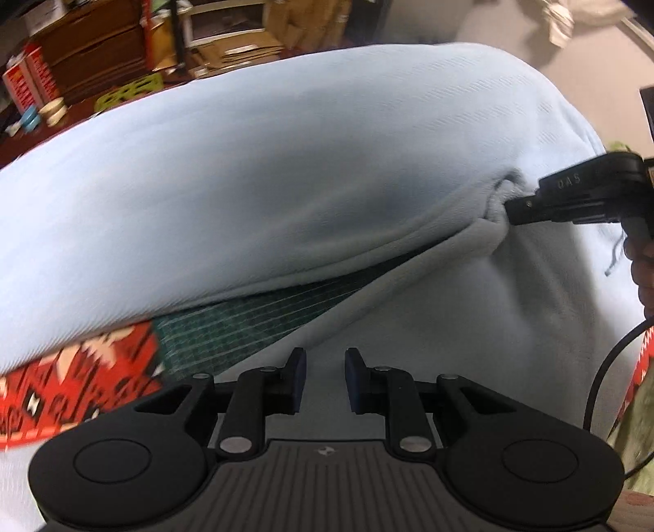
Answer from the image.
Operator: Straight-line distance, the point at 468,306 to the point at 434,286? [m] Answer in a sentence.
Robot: The direct distance between the point at 468,306 and the point at 434,286 works out to 0.028 metres.
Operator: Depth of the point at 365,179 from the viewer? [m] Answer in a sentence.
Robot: From the viewpoint of this photo, the point at 365,179 is 0.217 metres away.
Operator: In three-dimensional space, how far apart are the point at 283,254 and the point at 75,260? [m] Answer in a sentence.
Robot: The straight-line distance between the point at 283,254 and the point at 75,260 is 0.168 metres.
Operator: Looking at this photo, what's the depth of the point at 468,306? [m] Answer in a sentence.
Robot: The range from the camera to the point at 468,306 is 0.188 metres.
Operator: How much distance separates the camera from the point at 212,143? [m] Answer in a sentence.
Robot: The distance from the camera to the point at 212,143 is 0.220 metres.
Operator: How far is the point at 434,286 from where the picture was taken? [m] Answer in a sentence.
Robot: The camera is separated from the point at 434,286 by 0.189 metres.
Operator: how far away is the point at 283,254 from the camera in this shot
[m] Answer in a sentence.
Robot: Looking through the camera, the point at 283,254 is about 0.196 metres away.
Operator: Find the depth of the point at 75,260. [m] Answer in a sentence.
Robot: The point at 75,260 appears at a camera distance of 0.174 metres.
